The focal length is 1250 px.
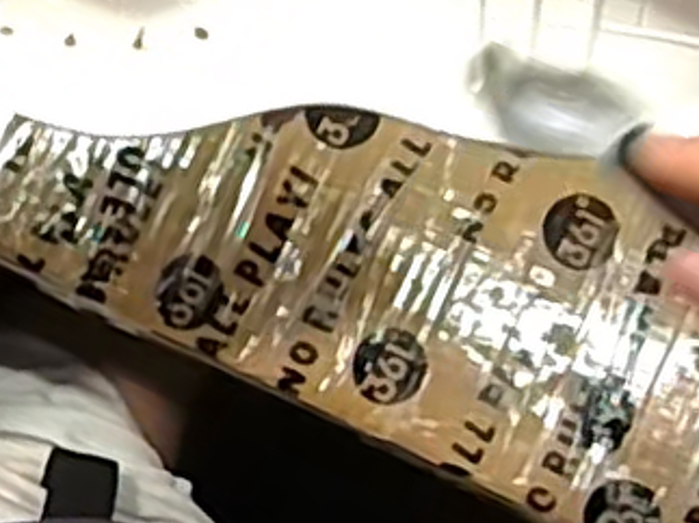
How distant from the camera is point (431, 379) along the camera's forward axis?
1.793 ft

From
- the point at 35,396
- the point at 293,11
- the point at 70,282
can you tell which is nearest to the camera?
the point at 293,11

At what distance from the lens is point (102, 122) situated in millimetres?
370

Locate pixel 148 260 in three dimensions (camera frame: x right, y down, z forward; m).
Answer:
(-0.088, 0.000, 0.540)

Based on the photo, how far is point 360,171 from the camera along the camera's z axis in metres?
0.558

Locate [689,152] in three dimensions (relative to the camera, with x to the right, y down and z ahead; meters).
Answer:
(0.078, -0.025, 0.301)

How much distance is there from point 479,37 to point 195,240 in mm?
216

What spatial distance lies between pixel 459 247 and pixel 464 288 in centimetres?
1.8

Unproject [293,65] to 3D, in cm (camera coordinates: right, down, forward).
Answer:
(-1.6, -5.6, 35.7)

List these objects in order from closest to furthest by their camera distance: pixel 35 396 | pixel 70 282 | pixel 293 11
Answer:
pixel 293 11
pixel 70 282
pixel 35 396

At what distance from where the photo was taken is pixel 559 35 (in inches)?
14.15

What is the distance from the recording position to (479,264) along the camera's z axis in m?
0.558

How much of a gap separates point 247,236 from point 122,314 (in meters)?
0.065

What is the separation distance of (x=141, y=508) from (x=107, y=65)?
1.018 ft

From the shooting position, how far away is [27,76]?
360mm

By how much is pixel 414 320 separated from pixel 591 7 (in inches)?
8.75

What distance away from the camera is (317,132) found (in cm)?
55.9

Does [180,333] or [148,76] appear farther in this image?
[180,333]

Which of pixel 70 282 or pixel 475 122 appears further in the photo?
pixel 70 282

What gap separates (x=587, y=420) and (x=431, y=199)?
0.116 meters

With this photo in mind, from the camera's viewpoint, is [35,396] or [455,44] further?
[35,396]

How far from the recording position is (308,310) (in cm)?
54.5

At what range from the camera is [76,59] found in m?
0.358
